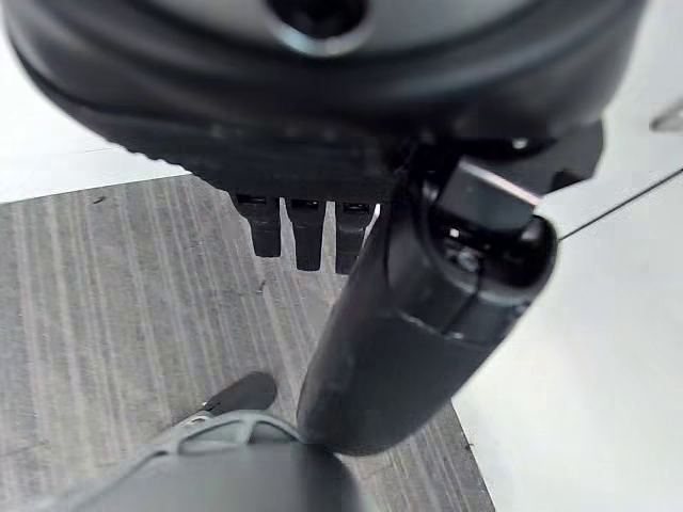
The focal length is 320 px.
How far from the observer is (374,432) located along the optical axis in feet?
0.26

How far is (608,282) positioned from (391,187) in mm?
330

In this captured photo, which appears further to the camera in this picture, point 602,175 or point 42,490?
point 42,490

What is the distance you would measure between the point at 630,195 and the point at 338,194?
0.30 metres

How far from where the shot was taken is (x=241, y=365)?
0.58 meters

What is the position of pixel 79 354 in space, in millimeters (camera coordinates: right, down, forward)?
(-439, 135, 513)

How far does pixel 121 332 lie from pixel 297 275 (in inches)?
12.21

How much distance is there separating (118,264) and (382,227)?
0.67 metres

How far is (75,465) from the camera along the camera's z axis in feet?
1.54

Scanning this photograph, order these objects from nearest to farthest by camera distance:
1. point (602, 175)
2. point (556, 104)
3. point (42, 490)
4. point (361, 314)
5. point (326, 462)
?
point (556, 104) < point (361, 314) < point (326, 462) < point (602, 175) < point (42, 490)

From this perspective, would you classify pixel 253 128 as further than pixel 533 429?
No

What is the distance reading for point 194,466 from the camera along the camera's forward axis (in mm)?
112

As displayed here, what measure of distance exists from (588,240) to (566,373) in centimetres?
17.2

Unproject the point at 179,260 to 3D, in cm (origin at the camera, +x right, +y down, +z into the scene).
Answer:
(-33.3, -1.7, 61.2)

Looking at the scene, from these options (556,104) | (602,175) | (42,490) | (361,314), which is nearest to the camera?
(556,104)

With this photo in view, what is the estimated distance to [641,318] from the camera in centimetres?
28.6

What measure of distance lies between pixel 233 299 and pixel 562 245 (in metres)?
0.53

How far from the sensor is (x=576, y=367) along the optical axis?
1.208 ft

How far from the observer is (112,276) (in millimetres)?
566

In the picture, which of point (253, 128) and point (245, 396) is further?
point (245, 396)

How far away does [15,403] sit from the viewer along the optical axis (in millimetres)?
471

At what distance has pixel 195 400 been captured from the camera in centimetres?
54.4

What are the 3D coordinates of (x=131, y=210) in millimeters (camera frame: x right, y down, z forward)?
(-431, -113, 622)
